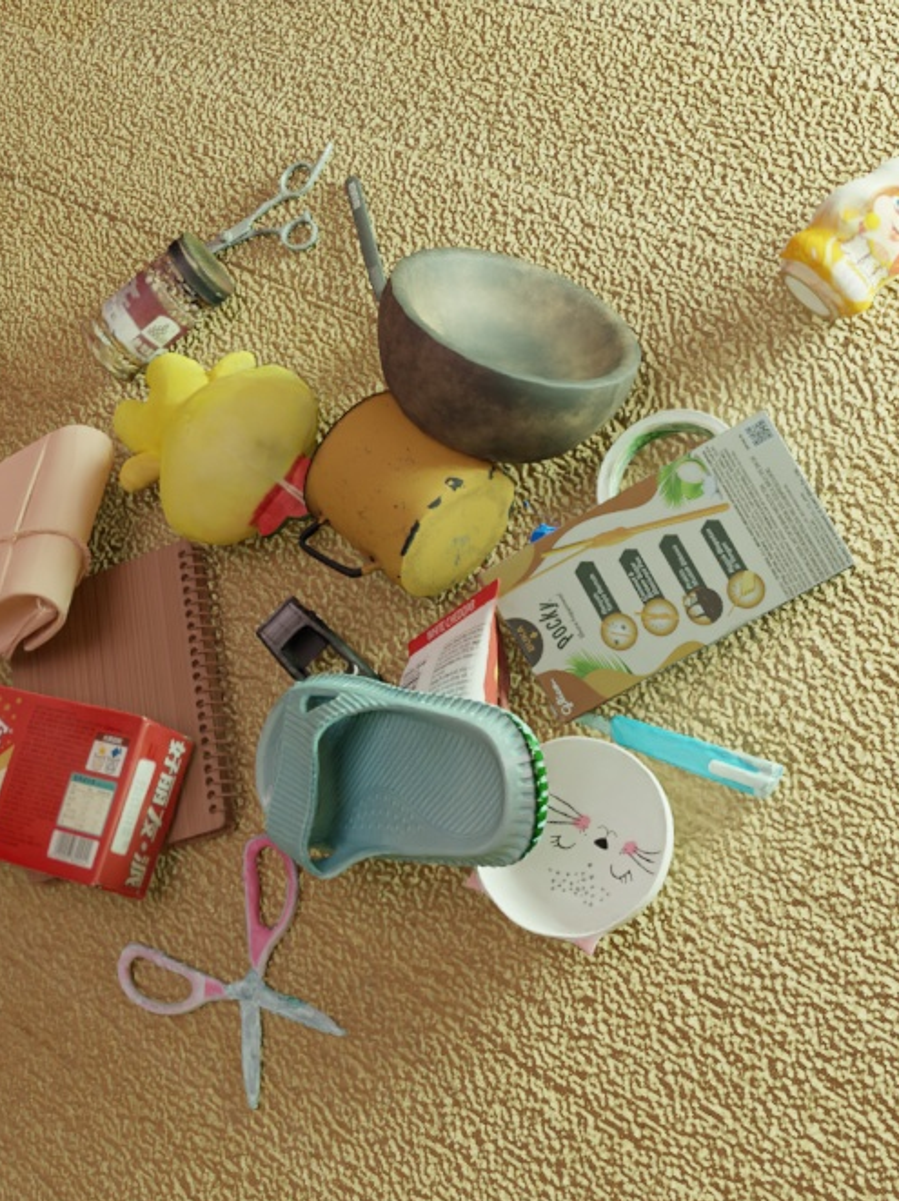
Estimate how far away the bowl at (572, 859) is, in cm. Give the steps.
Endpoints: (630, 752), (530, 933)
True span ≈ 11.8 cm
Span in pixels = √((630 − 530)² + (933 − 752)²) = 207 px
Focal length ≈ 1670 px
Distance from the camera = focal length × true span ÷ span in pixels = 1670 × 11.8 ÷ 207 = 95.2 cm
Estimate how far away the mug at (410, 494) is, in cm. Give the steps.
Endpoints: (316, 449), (482, 563)
True span ≈ 12.6 cm
Span in pixels = √((482 − 316)² + (563 − 449)²) = 201 px
Distance from the camera = focal length × true span ÷ span in pixels = 1670 × 12.6 ÷ 201 = 104.7 cm
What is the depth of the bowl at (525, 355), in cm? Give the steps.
Endpoints: (378, 351), (640, 351)
True span ≈ 16.1 cm
Span in pixels = 640 − 378 = 262 px
Distance from the camera = focal length × true span ÷ span in pixels = 1670 × 16.1 ÷ 262 = 102.6 cm
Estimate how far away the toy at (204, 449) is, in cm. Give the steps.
Endpoints: (113, 428), (318, 428)
True span ≈ 14.1 cm
Span in pixels = 318 − 113 = 205 px
Distance from the camera = focal length × true span ÷ span in pixels = 1670 × 14.1 ÷ 205 = 114.9 cm
